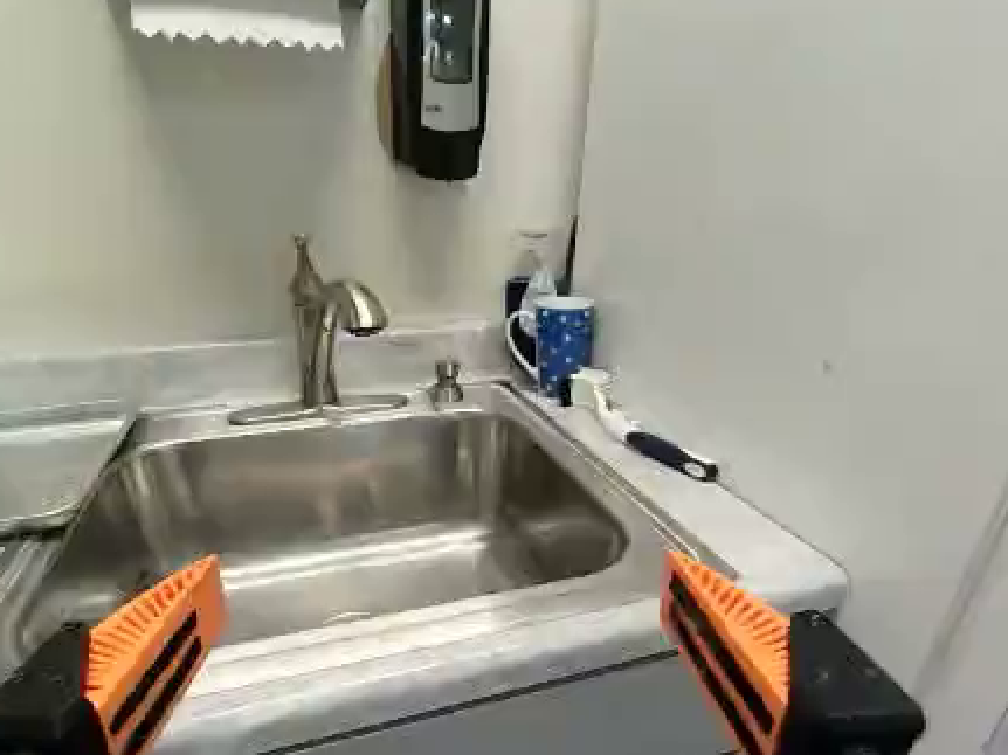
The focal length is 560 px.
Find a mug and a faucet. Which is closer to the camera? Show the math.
Mug: pixel (564, 316), depth ≈ 80.6 cm
Faucet: pixel (347, 305), depth ≈ 59.8 cm
Compare the depths: 59.8 < 80.6
Answer: faucet
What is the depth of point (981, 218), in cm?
35.6
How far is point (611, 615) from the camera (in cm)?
43.9
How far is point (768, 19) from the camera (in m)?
0.495
